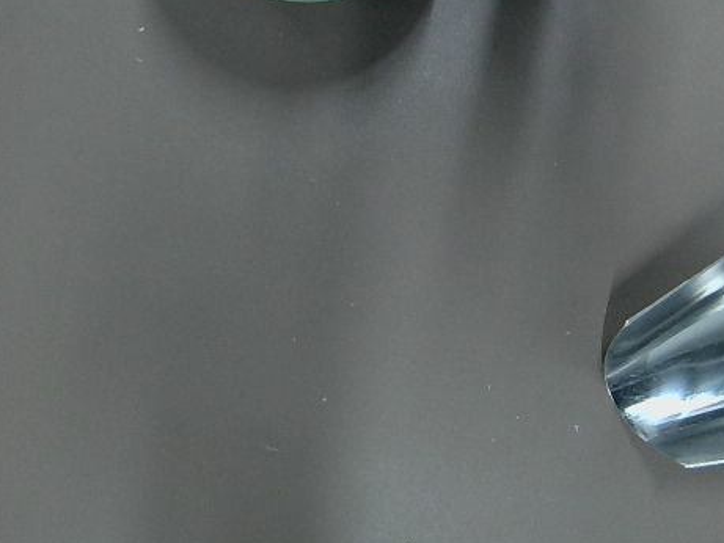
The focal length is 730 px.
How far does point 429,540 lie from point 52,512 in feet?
0.555

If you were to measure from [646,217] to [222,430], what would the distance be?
0.711ft

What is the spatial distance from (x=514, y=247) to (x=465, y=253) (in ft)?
0.074

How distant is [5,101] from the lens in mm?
338

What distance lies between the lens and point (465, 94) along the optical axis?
0.333 metres

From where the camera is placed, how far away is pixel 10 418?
334 millimetres

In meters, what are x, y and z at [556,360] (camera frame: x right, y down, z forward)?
(0.089, 0.041, 0.329)

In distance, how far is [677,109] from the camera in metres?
0.331

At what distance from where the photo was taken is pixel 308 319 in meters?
0.332

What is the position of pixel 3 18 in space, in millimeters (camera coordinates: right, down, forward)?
(-165, -117, 339)

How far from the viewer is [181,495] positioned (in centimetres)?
33.1

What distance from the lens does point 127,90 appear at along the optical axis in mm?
337

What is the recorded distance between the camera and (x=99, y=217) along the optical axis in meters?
0.335

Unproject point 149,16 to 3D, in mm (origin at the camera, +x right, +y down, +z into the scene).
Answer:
(-98, -118, 337)

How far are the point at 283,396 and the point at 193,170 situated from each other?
0.111 m

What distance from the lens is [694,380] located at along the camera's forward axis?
1.039 ft

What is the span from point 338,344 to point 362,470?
5.7 centimetres

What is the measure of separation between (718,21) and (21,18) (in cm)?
32.4
